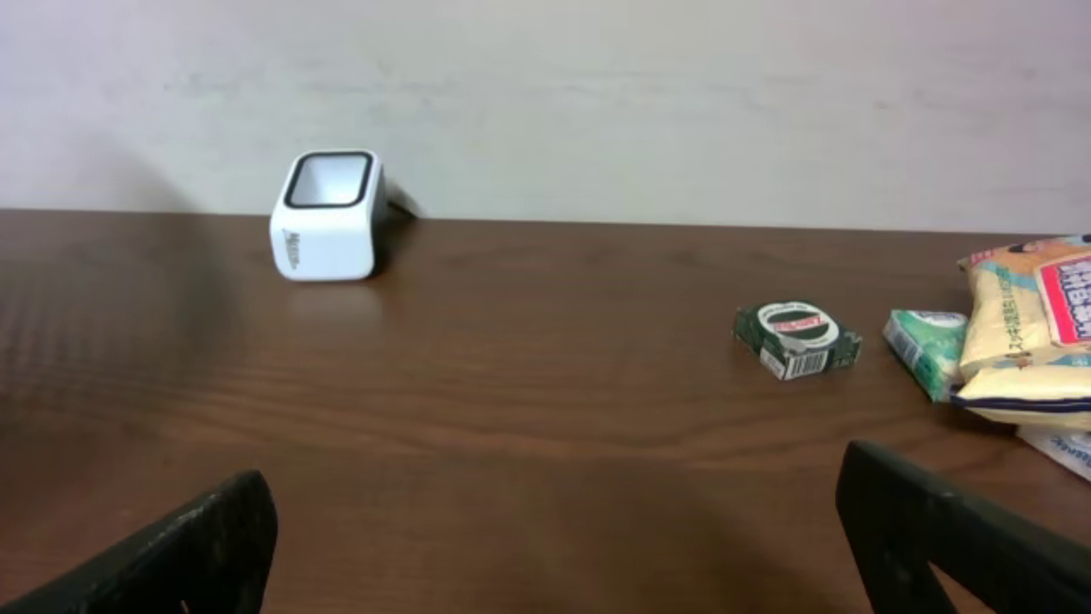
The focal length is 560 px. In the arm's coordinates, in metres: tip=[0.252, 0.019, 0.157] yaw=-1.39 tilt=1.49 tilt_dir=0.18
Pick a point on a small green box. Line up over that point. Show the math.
Small green box: at (802, 343)
Spot straight below the gripper: below the image
Error right in the image ≈ 0.177 m
Error up in the image ≈ 0.252 m
Image right, in the arm's axes = (cos(yaw), sin(yaw)) = (cos(-1.39), sin(-1.39)) = (0.180, -0.984)
Image up, in the arm's axes = (-sin(yaw), cos(yaw)) = (0.984, 0.180)
Move = error right × image right + error up × image up = 0.177 × (0.180, -0.984) + 0.252 × (0.984, 0.180) = (0.280, -0.129) m
Goal = tip + move = (0.252, 0.019) + (0.280, -0.129) = (0.532, -0.110) m
Distance to move = √(0.280² + (-0.129)²) = 0.308 m
Already lined up (within 0.02 m)? 0.308 ≥ 0.02, so no
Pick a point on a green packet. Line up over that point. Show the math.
Green packet: at (923, 333)
Spot straight below the gripper: below the image
Error right in the image ≈ 0.263 m
Error up in the image ≈ 0.258 m
Image right, in the arm's axes = (cos(yaw), sin(yaw)) = (cos(-1.39), sin(-1.39)) = (0.180, -0.984)
Image up, in the arm's axes = (-sin(yaw), cos(yaw)) = (0.984, 0.180)
Move = error right × image right + error up × image up = 0.263 × (0.180, -0.984) + 0.258 × (0.984, 0.180) = (0.301, -0.212) m
Goal = tip + move = (0.252, 0.019) + (0.301, -0.212) = (0.553, -0.193) m
Distance to move = √(0.301² + (-0.212)²) = 0.368 m
Already lined up (within 0.02 m)? 0.368 ≥ 0.02, so no
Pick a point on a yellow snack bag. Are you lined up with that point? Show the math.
Yellow snack bag: at (1025, 365)
Spot straight below the gripper: below the image
Error right in the image ≈ 0.266 m
Error up in the image ≈ 0.184 m
Image right, in the arm's axes = (cos(yaw), sin(yaw)) = (cos(-1.39), sin(-1.39)) = (0.180, -0.984)
Image up, in the arm's axes = (-sin(yaw), cos(yaw)) = (0.984, 0.180)
Move = error right × image right + error up × image up = 0.266 × (0.180, -0.984) + 0.184 × (0.984, 0.180) = (0.229, -0.229) m
Goal = tip + move = (0.252, 0.019) + (0.229, -0.229) = (0.481, -0.210) m
Distance to move = √(0.229² + (-0.229)²) = 0.324 m
Lined up (within 0.02 m)? 0.324 ≥ 0.02, so no
